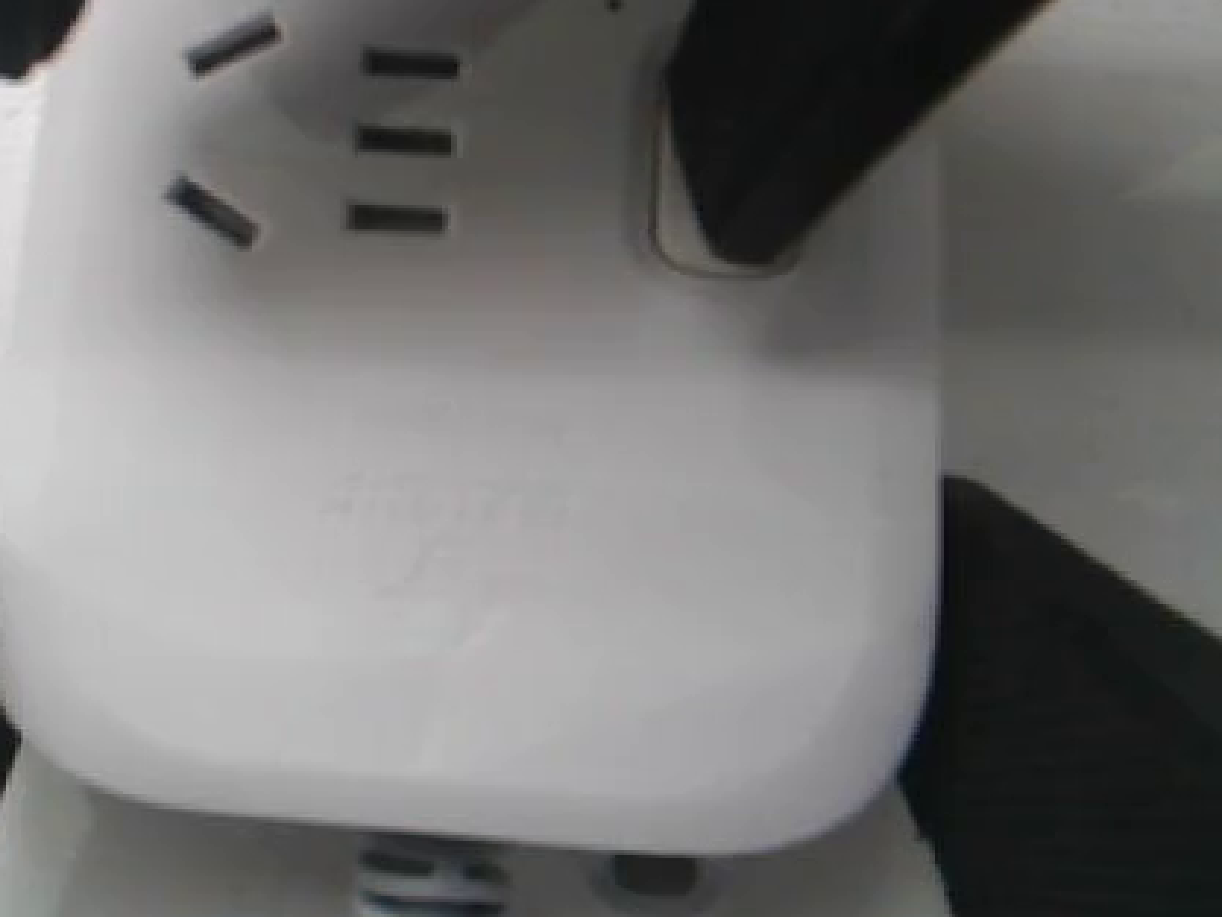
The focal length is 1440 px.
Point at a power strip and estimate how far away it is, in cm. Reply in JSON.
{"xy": [435, 505], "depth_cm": 10.0}
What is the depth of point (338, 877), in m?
0.129
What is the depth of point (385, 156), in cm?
10.5
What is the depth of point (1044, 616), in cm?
9.2
